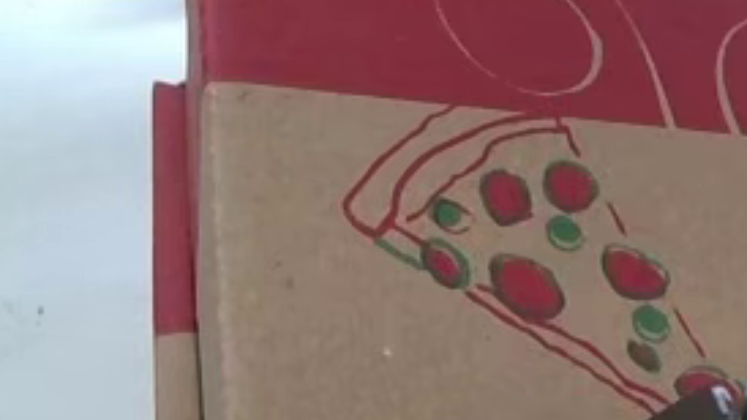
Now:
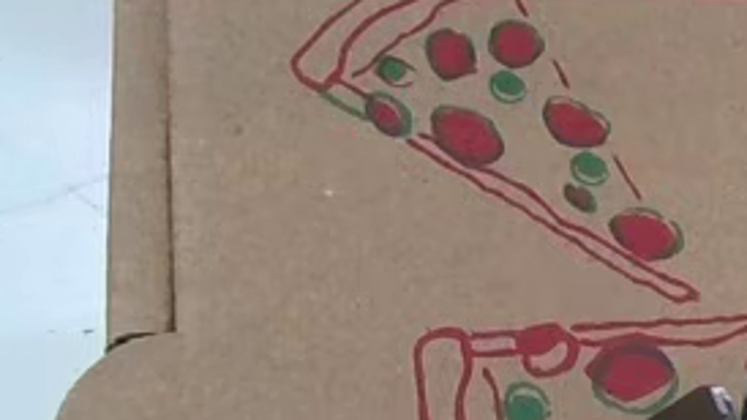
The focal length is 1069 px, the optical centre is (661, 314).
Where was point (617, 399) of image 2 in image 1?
out of view
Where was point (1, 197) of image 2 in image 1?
out of view
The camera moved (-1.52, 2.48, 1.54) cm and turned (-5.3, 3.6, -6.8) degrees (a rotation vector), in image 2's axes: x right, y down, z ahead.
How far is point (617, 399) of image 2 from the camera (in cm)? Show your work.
Same point in image 1: out of view, so can't triangulate
Depth ≈ 10.4 cm
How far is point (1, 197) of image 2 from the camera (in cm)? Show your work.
Same point in image 1: out of view, so can't triangulate
Depth ≈ 17.0 cm
